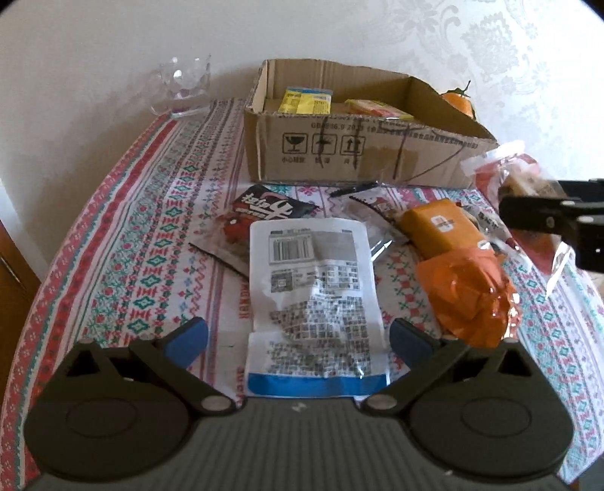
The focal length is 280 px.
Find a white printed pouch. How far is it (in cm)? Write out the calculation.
Location: (313, 295)
Edges: (252, 309), (378, 306)
Apparent span = √((378 - 252)² + (309 - 306)²) = 126 px
True span ≈ 7.2 cm
Distance = focal length × true span / apparent span = 280 × 7.2 / 126 = 16.0 cm
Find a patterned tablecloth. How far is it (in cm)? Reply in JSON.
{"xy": [132, 227], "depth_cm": 20.8}
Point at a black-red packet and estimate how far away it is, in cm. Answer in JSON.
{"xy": [264, 215], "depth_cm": 19.9}
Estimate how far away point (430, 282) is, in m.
0.17
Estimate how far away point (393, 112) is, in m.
0.32
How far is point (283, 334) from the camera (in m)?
0.15
